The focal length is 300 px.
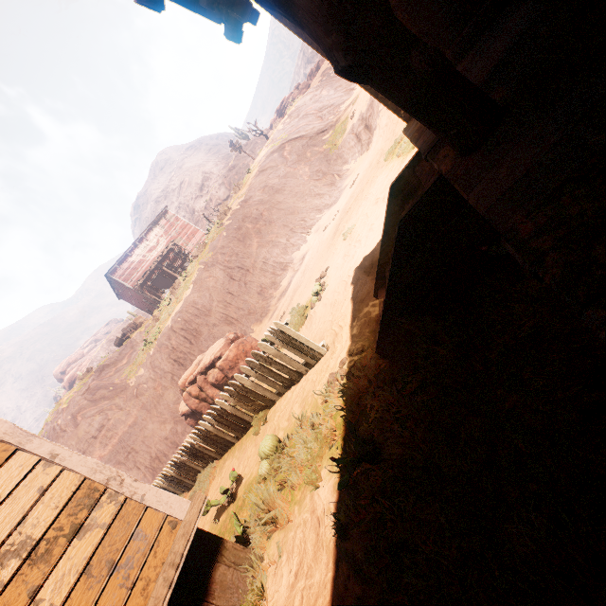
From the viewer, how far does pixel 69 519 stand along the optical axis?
8.70 ft

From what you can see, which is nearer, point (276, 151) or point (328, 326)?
point (328, 326)

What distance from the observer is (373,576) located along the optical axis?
1.92 meters

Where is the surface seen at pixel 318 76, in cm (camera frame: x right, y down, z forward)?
(183, -2662, 3556)

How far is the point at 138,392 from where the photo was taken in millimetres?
17281

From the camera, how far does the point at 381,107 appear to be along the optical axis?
1357 cm

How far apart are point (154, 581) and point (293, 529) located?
50.9 inches

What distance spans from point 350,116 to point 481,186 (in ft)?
64.6

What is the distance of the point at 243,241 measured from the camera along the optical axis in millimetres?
18500

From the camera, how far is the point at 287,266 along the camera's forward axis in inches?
664

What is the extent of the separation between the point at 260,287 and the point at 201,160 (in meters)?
59.5

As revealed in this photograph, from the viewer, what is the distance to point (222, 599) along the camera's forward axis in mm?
2912

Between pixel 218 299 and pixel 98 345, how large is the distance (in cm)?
6450

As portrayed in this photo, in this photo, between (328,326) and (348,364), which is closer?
(348,364)

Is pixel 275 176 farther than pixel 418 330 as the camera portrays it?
Yes

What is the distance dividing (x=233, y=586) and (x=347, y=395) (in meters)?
2.18

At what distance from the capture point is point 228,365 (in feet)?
34.5

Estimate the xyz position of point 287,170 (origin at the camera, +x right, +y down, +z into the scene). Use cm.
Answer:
(-106, -897, 2058)

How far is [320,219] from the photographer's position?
1700 centimetres

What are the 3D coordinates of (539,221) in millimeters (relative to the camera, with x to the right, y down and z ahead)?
(775, -269, 994)

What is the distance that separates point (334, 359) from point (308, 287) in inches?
219

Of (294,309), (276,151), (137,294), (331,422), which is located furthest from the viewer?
(137,294)

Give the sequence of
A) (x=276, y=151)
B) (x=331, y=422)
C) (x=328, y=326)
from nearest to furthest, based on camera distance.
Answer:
(x=331, y=422)
(x=328, y=326)
(x=276, y=151)
